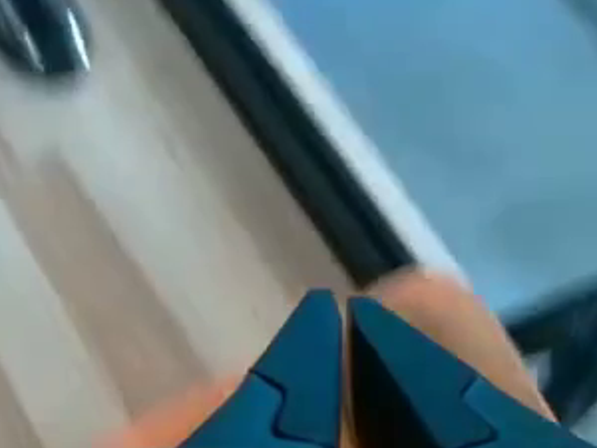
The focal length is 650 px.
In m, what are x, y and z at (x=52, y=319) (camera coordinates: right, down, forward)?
(-0.086, 0.033, 0.226)

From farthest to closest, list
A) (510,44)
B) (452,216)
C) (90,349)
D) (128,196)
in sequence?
(510,44), (452,216), (128,196), (90,349)

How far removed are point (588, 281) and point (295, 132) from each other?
123.5 cm

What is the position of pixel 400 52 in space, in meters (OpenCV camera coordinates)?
(0.226, -0.378, 1.419)

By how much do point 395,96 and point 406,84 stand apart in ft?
0.148

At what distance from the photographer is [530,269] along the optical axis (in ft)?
4.281

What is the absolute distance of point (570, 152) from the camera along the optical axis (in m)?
1.440

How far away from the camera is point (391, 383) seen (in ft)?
0.247

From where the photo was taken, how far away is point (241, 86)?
267 mm

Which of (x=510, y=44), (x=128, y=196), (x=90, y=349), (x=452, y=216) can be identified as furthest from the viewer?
(x=510, y=44)

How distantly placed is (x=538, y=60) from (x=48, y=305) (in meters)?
1.501

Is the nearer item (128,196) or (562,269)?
(128,196)

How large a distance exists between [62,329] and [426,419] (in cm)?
18.7

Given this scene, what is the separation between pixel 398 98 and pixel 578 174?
1.428 ft

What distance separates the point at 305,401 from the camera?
0.068 meters

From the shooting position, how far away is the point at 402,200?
10.43 inches

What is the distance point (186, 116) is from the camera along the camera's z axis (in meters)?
0.267

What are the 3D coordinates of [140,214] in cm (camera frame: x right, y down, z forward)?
(-6.0, -0.4, 24.7)

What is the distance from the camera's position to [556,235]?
135.1 centimetres

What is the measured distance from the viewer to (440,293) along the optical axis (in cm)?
19.5

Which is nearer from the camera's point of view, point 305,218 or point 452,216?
point 305,218

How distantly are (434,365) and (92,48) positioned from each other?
0.234m

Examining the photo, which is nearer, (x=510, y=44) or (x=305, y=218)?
(x=305, y=218)
